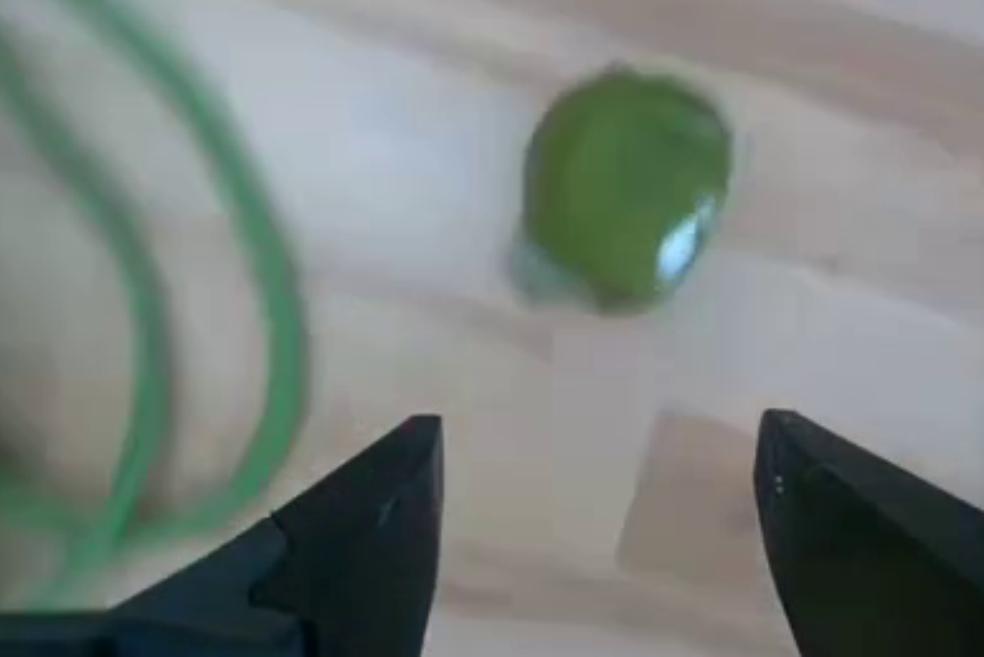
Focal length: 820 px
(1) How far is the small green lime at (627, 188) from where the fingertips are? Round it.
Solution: 3 in
